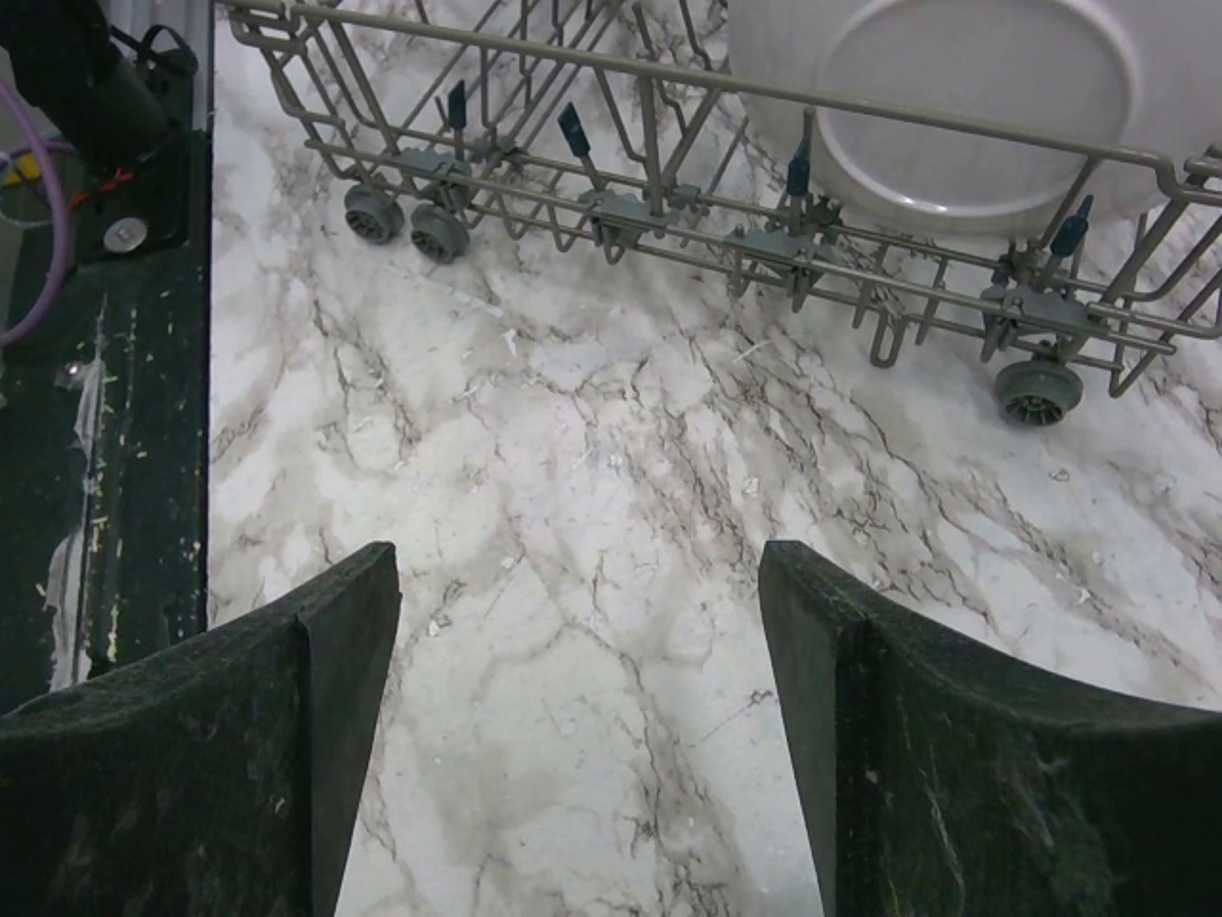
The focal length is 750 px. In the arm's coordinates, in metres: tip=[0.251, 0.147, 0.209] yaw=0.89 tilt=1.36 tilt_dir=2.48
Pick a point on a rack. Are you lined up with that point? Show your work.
Rack: pixel (545, 148)
Where the gripper would land if it went straight down: (638, 713)
Gap right in the image ≈ -0.049 m
Gap up in the image ≈ 0.346 m
Image right, in the arm's axes = (cos(yaw), sin(yaw)) = (cos(0.89), sin(0.89)) = (0.629, 0.777)
Image up, in the arm's axes = (-sin(yaw), cos(yaw)) = (-0.777, 0.629)
Move = gap right × image right + gap up × image up = -0.049 × (0.629, 0.777) + 0.346 × (-0.777, 0.629) = (-0.300, 0.180) m
Target = tip + move = (0.251, 0.147) + (-0.300, 0.180) = (-0.049, 0.327) m
Length of the move = √((-0.300)² + 0.180²) = 0.350 m
Lined up (within 0.02 m)? 0.350 ≥ 0.02, so no
